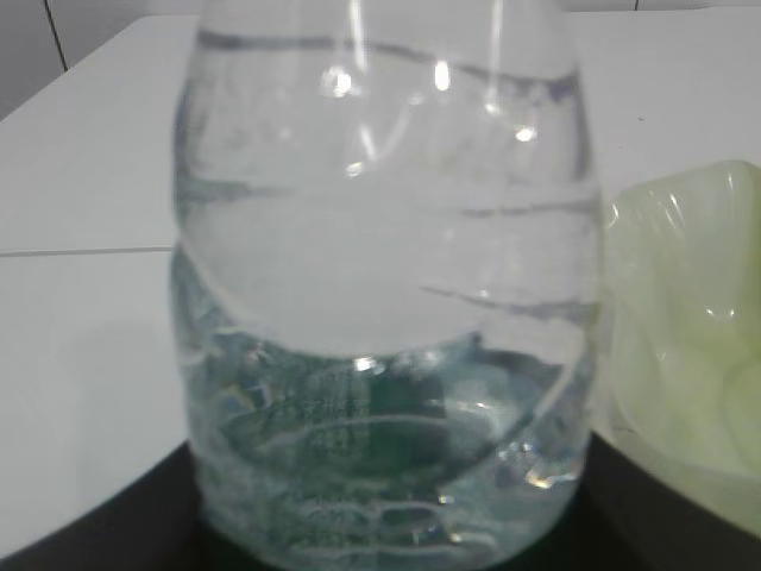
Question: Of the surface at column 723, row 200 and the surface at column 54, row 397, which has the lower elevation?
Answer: The surface at column 54, row 397

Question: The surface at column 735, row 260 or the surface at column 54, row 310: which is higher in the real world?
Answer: The surface at column 735, row 260

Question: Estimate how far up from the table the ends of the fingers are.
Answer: 7.2 cm

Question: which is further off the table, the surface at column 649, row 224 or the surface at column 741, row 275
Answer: The surface at column 649, row 224

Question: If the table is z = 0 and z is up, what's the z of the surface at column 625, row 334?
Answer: 5.0 cm

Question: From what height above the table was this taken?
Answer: 16.6 cm

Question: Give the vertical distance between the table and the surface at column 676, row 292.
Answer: 2.1 cm

